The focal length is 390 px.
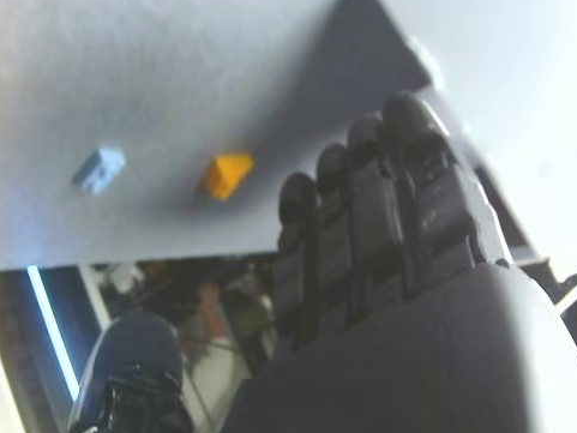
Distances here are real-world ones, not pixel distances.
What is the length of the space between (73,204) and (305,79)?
186 mm

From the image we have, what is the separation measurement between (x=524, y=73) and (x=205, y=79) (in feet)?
0.534

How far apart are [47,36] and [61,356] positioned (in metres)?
0.495

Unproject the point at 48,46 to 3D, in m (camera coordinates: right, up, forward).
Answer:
(-0.100, 0.071, 0.179)

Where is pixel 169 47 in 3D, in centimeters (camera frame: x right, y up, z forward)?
(-5.7, 8.2, 20.7)

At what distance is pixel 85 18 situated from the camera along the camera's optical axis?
0.176 metres

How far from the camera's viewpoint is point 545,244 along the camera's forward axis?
0.153m

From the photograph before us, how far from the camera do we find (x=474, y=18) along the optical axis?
17.6cm

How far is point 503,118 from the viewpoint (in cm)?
16.6

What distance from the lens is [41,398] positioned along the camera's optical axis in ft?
1.617

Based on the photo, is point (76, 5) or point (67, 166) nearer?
point (76, 5)

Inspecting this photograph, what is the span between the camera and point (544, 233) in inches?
6.05

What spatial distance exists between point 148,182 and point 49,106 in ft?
0.352

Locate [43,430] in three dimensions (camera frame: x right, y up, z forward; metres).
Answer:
(-0.302, -0.262, 0.474)

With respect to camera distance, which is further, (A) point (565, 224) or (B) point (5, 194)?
(B) point (5, 194)

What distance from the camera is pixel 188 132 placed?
0.276 m

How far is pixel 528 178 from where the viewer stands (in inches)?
6.26

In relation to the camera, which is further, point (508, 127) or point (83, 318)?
point (83, 318)

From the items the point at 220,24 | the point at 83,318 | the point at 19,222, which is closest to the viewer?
the point at 220,24

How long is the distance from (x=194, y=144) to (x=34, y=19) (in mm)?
131

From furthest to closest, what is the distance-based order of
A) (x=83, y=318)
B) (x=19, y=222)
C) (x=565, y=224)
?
1. (x=83, y=318)
2. (x=19, y=222)
3. (x=565, y=224)

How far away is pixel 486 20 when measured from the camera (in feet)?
0.569

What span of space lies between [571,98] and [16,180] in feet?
0.945
